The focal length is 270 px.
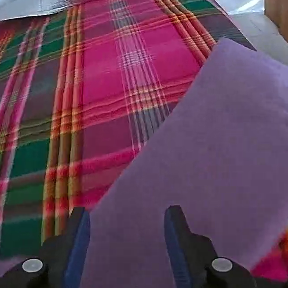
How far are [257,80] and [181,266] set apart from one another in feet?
0.547

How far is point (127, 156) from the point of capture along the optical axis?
0.620ft

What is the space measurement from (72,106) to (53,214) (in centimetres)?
10.5

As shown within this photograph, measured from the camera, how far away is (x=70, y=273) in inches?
2.95

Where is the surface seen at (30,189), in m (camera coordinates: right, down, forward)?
(-0.086, 0.035, 0.189)

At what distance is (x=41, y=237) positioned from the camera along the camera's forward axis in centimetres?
16.1

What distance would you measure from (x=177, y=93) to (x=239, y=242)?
5.30 inches

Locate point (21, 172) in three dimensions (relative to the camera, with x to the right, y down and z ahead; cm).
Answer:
(-9.9, 2.3, 20.2)

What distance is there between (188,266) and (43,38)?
0.388 m

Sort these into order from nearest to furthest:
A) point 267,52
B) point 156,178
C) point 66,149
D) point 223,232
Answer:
1. point 223,232
2. point 156,178
3. point 66,149
4. point 267,52

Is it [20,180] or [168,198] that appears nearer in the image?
[168,198]

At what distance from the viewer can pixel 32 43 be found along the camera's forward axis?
364mm

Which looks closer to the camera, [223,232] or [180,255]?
[180,255]

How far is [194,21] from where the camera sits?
293mm

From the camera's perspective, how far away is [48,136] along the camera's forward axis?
221 mm

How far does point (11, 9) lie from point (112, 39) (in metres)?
0.277

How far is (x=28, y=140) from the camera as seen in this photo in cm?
22.5

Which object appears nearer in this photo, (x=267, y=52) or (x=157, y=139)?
(x=157, y=139)

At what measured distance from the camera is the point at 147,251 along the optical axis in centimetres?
13.0

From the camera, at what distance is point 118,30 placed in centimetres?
31.9

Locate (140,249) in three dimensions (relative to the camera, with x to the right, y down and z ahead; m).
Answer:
(-0.001, 0.055, 0.132)

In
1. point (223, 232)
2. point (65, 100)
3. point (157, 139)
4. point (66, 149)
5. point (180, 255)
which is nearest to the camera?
point (180, 255)
